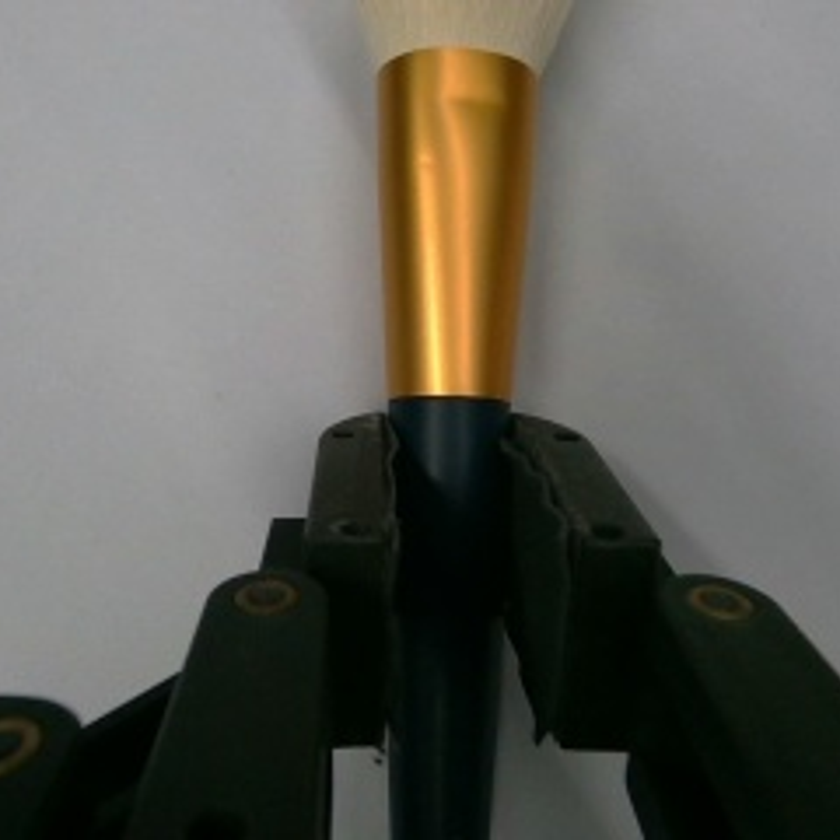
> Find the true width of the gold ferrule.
1.6 centimeters
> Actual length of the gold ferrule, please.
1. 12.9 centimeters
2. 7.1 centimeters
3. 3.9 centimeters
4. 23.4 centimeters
3
